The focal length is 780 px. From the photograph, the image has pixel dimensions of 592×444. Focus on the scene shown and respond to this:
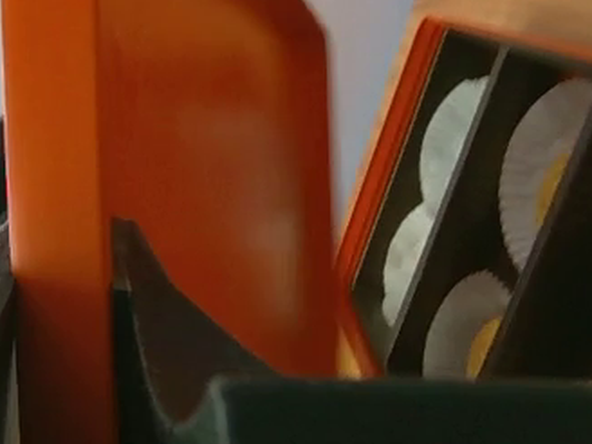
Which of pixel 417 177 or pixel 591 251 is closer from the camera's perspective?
pixel 591 251

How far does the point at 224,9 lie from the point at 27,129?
0.146 meters

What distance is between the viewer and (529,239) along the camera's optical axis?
1.374 feet

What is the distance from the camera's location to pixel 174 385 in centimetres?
7.4

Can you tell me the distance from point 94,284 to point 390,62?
2.447 ft

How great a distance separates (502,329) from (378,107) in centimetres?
44.4

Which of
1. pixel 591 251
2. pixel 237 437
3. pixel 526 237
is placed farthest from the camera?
pixel 526 237

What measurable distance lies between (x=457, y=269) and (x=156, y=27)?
305mm

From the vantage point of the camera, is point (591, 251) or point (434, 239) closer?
point (591, 251)

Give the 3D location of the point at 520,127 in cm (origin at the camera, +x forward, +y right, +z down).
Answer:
(42.8, 11.0, -5.0)

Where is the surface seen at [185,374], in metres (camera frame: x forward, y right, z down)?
(0.078, -0.011, 0.015)

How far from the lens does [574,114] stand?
1.316 ft

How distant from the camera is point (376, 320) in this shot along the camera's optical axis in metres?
0.537

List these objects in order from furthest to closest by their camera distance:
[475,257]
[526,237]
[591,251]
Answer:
[475,257]
[526,237]
[591,251]

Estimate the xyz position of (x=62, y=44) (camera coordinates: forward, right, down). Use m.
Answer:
(0.104, -0.033, -0.025)

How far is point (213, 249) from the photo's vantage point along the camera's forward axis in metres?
0.217

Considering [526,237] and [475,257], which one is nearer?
[526,237]

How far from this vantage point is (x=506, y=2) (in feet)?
1.827

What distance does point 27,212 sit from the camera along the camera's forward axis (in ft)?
0.349

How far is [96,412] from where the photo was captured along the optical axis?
10.6cm

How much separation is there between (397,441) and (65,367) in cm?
8.0

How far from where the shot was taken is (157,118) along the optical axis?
178 mm

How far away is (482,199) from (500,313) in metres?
0.060
